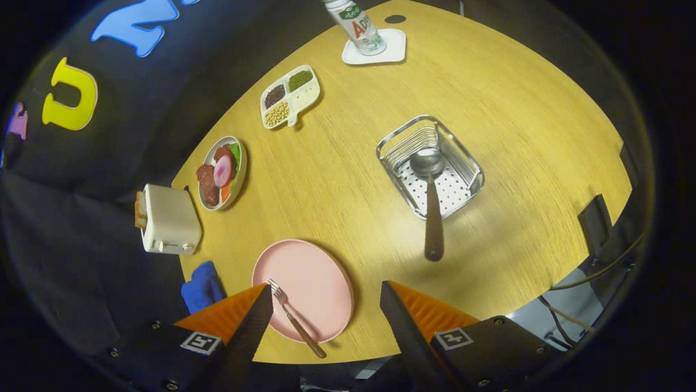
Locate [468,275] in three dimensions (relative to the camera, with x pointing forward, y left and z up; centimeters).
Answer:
(23.2, -15.2, -11.1)

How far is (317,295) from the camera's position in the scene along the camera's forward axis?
299 mm

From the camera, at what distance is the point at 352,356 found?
0.252m

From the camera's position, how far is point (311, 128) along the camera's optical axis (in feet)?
1.317

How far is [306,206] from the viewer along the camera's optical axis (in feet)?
1.179

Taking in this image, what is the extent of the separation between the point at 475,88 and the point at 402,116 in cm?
14.6

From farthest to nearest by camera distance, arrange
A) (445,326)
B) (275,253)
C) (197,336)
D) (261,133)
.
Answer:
(261,133) > (275,253) > (445,326) > (197,336)

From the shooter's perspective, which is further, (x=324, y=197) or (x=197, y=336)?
(x=324, y=197)

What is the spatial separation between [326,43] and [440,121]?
431 millimetres

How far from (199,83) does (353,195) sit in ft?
1.881

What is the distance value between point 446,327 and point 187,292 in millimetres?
535

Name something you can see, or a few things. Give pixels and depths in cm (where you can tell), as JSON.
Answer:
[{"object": "cream toaster", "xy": [170, 221], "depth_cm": 41.1}, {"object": "fork", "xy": [295, 318], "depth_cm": 30.1}, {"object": "round pink plate", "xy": [312, 273], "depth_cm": 31.2}, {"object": "white divided dish", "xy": [290, 96], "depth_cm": 44.0}, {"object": "wire cutlery holder", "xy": [462, 157]}, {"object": "white bottle", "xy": [356, 22]}]

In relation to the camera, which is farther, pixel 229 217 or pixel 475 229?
pixel 229 217

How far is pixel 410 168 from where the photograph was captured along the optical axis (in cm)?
28.9

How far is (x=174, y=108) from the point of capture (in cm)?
46.1

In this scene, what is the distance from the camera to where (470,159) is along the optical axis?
0.184 metres

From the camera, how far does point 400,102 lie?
0.335 m

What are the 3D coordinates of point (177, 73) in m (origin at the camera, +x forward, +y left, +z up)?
(0.377, 0.447, 0.389)
